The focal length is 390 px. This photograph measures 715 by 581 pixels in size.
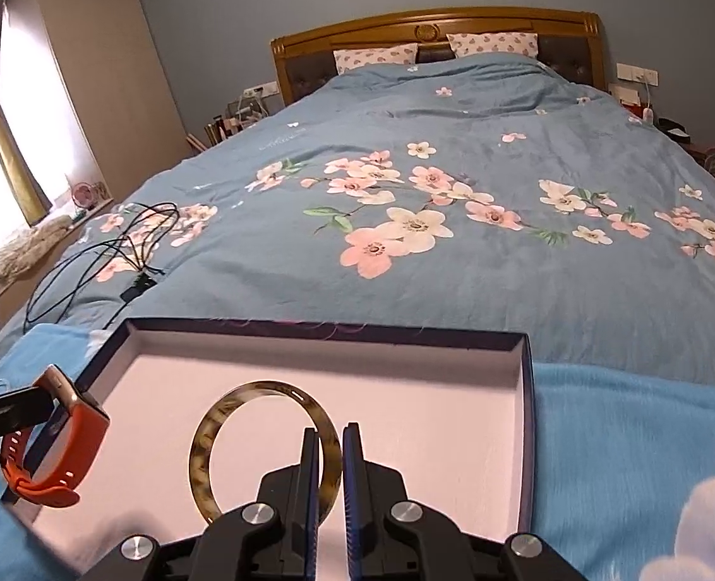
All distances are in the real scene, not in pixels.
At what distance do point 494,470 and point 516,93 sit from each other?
1509 mm

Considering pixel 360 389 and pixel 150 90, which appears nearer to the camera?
pixel 360 389

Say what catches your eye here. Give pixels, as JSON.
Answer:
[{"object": "bangle", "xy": [266, 450]}]

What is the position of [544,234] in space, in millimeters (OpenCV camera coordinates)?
(247, -80, 471)

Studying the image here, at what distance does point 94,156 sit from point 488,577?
102.29 inches

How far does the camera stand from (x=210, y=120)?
2468mm

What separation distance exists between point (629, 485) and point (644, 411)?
46 millimetres

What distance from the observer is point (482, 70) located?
4.701 feet

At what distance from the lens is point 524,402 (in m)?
0.17

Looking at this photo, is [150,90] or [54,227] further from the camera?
[150,90]

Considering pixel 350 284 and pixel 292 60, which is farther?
pixel 292 60

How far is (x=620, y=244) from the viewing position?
0.44 metres

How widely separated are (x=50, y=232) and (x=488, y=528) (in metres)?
2.40

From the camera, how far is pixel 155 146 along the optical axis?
7.616 ft

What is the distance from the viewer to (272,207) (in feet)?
1.86

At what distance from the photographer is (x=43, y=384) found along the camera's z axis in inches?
5.01

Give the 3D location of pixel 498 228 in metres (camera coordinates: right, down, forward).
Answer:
(0.184, -0.084, 0.484)

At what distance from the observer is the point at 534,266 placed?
15.90 inches
